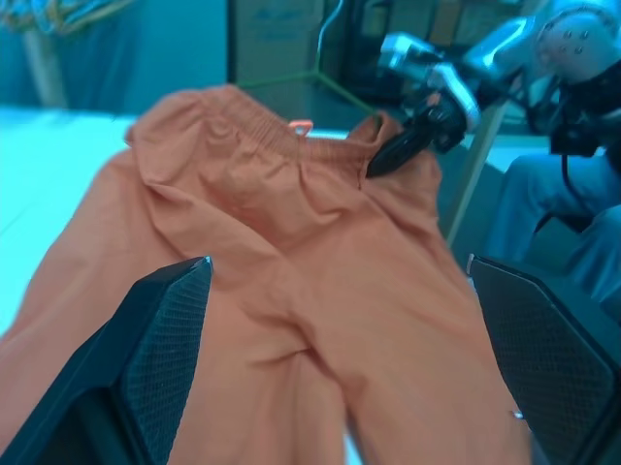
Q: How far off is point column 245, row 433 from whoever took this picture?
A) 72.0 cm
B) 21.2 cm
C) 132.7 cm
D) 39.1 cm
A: B
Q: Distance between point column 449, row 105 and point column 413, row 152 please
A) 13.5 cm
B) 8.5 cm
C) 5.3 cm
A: C
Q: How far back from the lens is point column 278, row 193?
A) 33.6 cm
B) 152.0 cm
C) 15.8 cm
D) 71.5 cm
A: A
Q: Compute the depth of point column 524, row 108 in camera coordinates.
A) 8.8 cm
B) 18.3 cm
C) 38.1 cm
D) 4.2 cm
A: C
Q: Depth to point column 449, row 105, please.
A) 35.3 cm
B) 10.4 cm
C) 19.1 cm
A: A
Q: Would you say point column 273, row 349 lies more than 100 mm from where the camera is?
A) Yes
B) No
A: A
